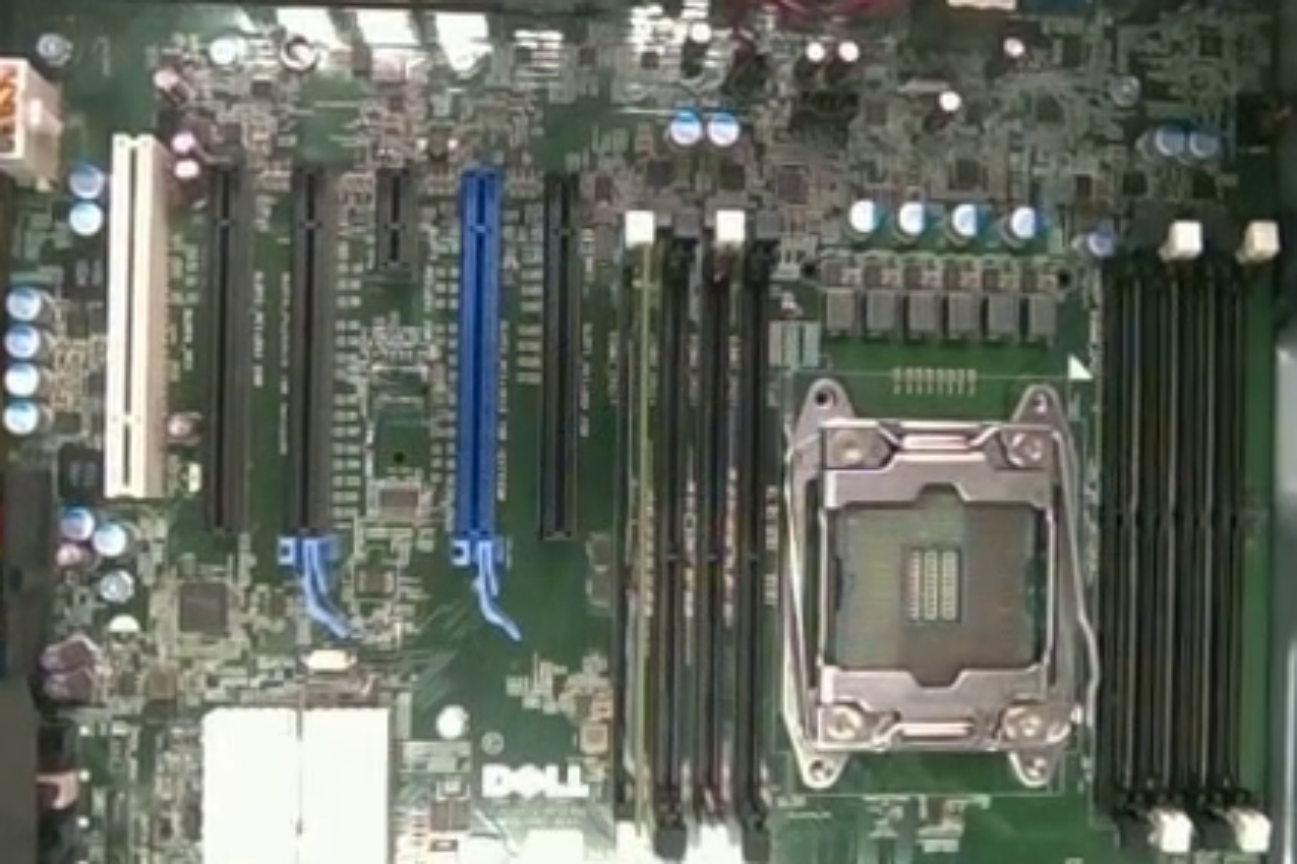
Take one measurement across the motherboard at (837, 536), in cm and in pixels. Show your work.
True span ~ 30.5 cm
Edge pixels: (58, 547), (1263, 530)
Apparent span = sqrt((1263 - 58)**2 + (547 - 530)**2) = 1205 px
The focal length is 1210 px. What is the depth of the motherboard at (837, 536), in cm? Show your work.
Distance = focal length * true span / apparent span = 1210 * 30.5 / 1205 = 30.6 cm
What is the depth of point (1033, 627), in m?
0.309
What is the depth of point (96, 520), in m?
0.293
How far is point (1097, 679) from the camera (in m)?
0.306
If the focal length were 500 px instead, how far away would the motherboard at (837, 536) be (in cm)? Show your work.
Distance = focal length * true span / apparent span = 500 * 30.5 / 1205 = 12.7 cm
